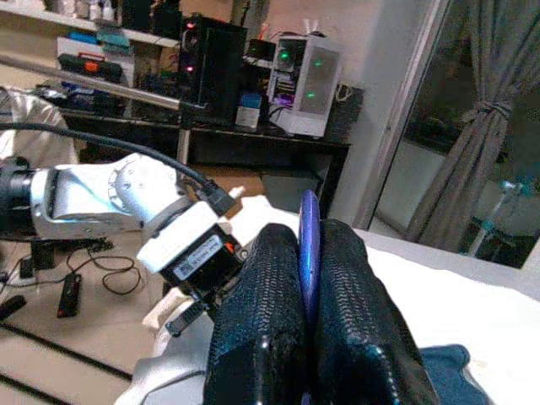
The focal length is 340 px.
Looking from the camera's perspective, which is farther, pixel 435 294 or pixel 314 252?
pixel 435 294

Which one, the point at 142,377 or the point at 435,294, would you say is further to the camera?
the point at 435,294

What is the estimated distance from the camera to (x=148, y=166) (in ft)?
0.911

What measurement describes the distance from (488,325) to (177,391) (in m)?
0.455

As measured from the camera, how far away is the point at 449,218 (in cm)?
132.0

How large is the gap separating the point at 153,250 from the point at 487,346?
0.474m

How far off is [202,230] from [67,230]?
0.474 feet

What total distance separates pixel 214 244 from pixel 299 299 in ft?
0.496

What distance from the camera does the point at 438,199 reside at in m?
1.373

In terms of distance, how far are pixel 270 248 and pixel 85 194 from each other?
255 millimetres

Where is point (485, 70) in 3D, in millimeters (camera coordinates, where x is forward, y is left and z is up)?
(1254, -803, 477)

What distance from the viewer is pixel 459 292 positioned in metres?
0.575

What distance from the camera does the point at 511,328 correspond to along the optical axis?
50.5cm

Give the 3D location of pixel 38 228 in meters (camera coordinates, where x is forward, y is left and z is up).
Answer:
(0.269, 0.183, -0.023)

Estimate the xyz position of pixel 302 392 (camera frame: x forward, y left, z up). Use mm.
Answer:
(57, -6, -33)

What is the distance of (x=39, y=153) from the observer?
0.900 metres

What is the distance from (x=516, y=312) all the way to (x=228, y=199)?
55.8cm

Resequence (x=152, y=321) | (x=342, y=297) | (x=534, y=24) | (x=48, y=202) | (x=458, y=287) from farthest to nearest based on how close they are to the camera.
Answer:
(x=534, y=24) → (x=458, y=287) → (x=152, y=321) → (x=48, y=202) → (x=342, y=297)

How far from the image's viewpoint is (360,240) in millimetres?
86

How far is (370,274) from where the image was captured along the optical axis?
0.225 ft

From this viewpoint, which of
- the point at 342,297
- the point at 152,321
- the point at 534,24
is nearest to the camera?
the point at 342,297

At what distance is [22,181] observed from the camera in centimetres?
26.5

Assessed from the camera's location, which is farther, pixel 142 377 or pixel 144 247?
pixel 142 377
